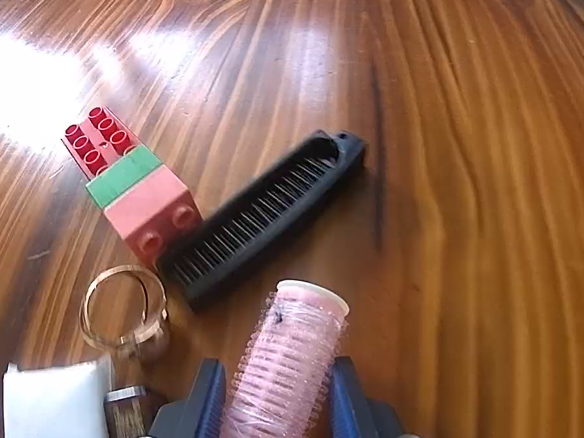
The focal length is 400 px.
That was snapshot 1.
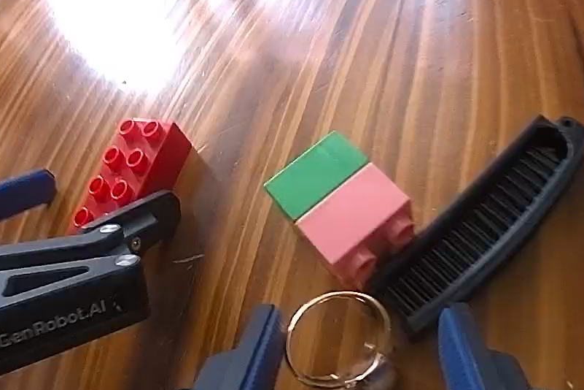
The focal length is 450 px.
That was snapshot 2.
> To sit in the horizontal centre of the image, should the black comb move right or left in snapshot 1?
Right
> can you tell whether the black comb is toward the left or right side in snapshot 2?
Right
